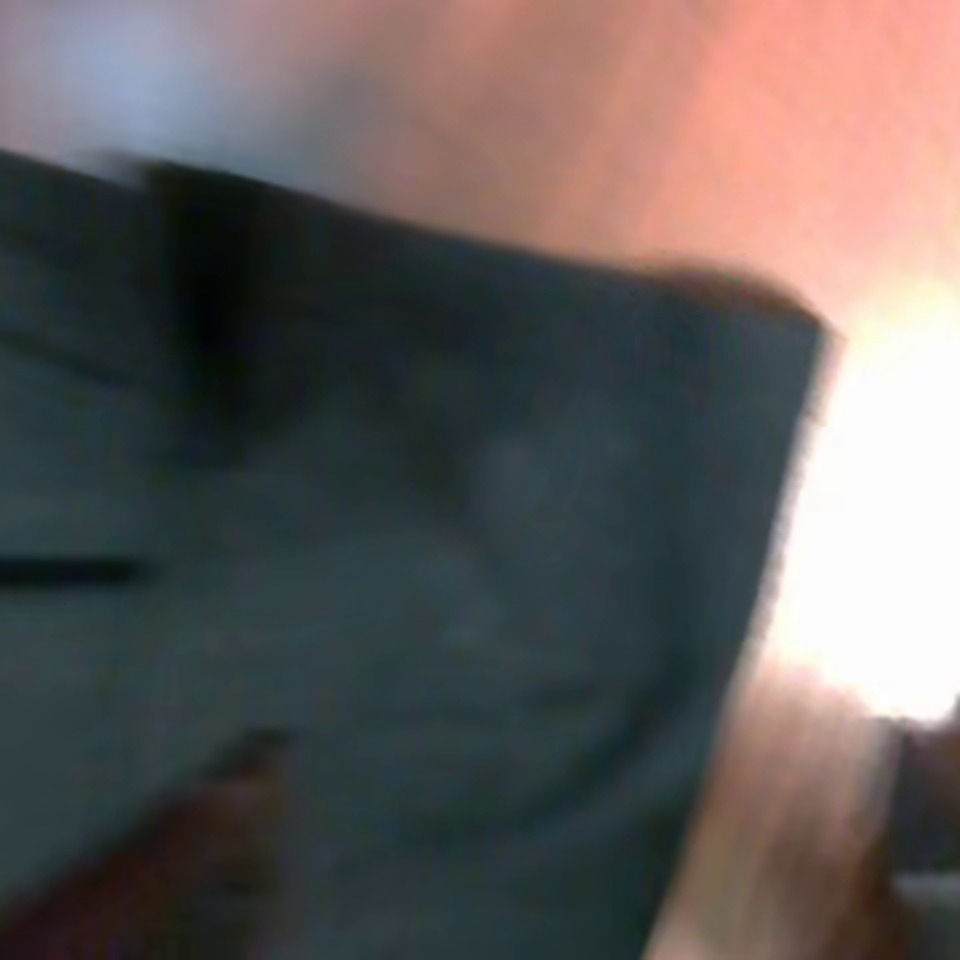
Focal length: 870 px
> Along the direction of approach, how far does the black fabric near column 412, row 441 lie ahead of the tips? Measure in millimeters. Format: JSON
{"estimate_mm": 93}
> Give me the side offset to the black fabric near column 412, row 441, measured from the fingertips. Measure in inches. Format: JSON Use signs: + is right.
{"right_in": -1.4}
